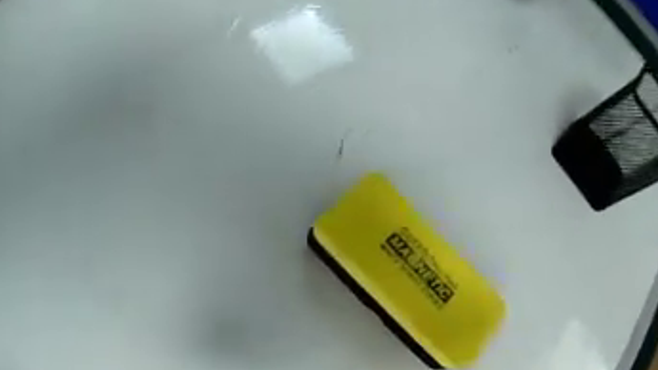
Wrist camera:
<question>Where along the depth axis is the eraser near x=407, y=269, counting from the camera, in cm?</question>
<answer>about 20.2 cm</answer>
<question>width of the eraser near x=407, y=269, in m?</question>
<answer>about 0.053 m</answer>
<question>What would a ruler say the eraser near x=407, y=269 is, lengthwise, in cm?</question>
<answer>about 11.0 cm</answer>
